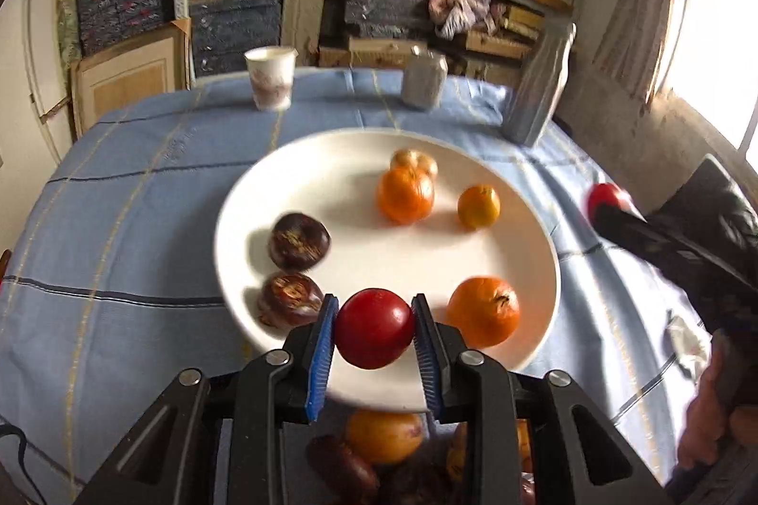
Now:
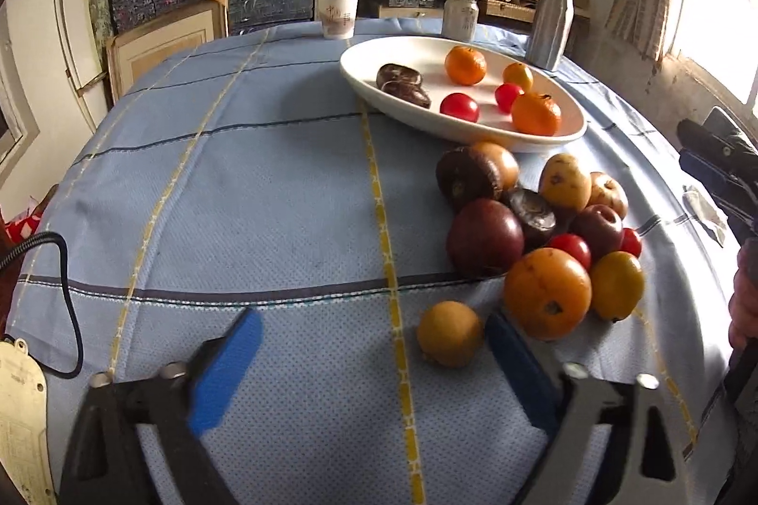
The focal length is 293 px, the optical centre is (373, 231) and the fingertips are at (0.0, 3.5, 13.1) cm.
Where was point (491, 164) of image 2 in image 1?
[360, 470]
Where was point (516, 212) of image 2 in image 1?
out of view
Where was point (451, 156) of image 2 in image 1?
[319, 450]
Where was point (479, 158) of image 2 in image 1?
[347, 461]
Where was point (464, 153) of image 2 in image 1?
[331, 452]
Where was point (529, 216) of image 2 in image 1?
[409, 504]
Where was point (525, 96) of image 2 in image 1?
[471, 295]
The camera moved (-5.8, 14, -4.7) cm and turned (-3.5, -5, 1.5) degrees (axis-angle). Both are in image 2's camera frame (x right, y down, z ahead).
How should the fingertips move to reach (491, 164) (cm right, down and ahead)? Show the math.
In image 1: (360, 470)
Lens distortion: too large to triangulate
Depth ≈ 14.9 cm
Right of the camera ≈ 6.5 cm
Down from the camera ≈ -3.7 cm
From the fingertips = (right, down, depth) - fingertips = (6.5, -3.7, 14.9) - (0.0, 3.5, 13.1) = (6.5, -7.2, 1.8) cm
Would the fingertips close on that exact spot? no
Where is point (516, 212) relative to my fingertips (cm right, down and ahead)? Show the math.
In image 1: out of view, so can't triangulate
Depth ≈ 14.9 cm
Right of the camera ≈ 7.9 cm
Down from the camera ≈ -1.0 cm
From the fingertips = (right, down, depth) - fingertips = (7.9, -1.0, 14.9) - (0.0, 3.5, 13.1) = (7.9, -4.5, 1.8) cm
Would the fingertips close on that exact spot? no
